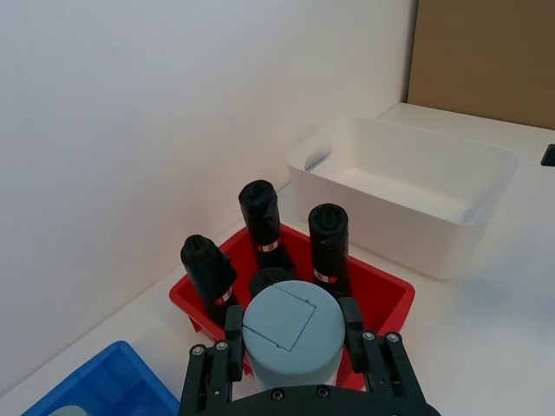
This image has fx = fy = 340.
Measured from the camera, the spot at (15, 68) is 316 millimetres away.
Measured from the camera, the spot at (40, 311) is 411 millimetres away.
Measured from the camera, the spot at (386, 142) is 612 millimetres away.
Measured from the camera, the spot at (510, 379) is 359 millimetres away.
